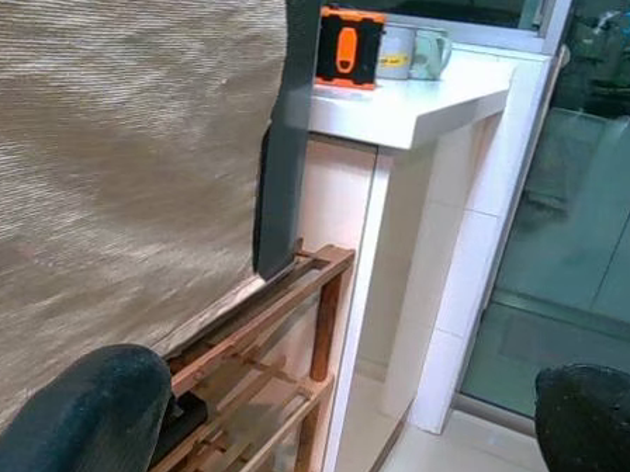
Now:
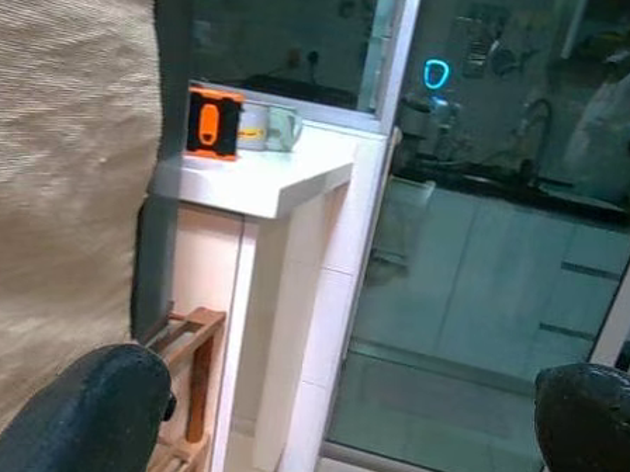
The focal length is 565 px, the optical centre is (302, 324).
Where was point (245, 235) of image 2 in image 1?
[378, 168]
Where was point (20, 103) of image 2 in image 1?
[135, 18]
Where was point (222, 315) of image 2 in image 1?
[351, 253]
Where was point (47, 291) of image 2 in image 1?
[167, 218]
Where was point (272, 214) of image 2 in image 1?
[407, 144]
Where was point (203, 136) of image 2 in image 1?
[340, 64]
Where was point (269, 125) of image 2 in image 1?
[414, 50]
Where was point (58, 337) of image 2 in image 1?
[179, 265]
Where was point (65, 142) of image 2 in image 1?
[183, 61]
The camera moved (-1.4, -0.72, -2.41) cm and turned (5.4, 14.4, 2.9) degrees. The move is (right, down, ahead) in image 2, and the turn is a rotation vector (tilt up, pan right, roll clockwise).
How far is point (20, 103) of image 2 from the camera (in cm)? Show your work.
Same point in image 1: (135, 18)
Lens distortion: small
Corrected for the turn = (135, 18) rotated by (-5.4, -14.4, -2.9) degrees = (-39, 66)
Shift in x = -39 - 20 = -59 px
Pixels from centre = -39 - 302 = -341 px
Depth = (focal length * move right - pixels from centre * move ahead) / shift = (565 * (-1.4) - (-341) * (-2.41)) / (-59) = (-791 - 821.81) / (-59) = -1612.81 / (-59) = 27.3 cm
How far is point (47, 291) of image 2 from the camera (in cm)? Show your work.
Same point in image 1: (167, 218)
Lens distortion: small
Corrected for the turn = (167, 218) rotated by (-5.4, -14.4, -2.9) degrees = (2, 276)
Shift in x = 2 - 47 = -45 px
Pixels from centre = 2 - 302 = -300 px
Depth = (focal length * move right - pixels from centre * move ahead) / shift = (565 * (-1.4) - (-300) * (-2.41)) / (-45) = (-791 - 723) / (-45) = -1514 / (-45) = 33.6 cm
